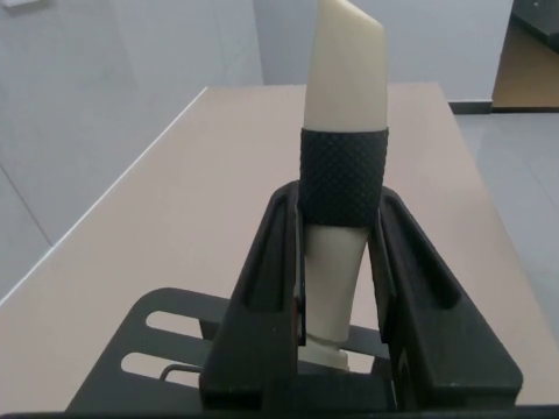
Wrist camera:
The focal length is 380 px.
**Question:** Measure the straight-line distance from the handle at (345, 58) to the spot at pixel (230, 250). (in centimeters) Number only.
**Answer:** 43.6

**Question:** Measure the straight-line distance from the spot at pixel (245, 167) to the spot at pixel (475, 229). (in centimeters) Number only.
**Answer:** 40.1

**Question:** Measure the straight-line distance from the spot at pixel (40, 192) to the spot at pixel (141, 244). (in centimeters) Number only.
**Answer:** 14.9

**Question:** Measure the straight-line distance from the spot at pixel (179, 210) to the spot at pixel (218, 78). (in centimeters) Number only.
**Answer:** 66.9

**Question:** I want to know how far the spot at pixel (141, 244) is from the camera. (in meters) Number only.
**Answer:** 0.540

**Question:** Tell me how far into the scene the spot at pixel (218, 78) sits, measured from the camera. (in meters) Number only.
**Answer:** 1.146

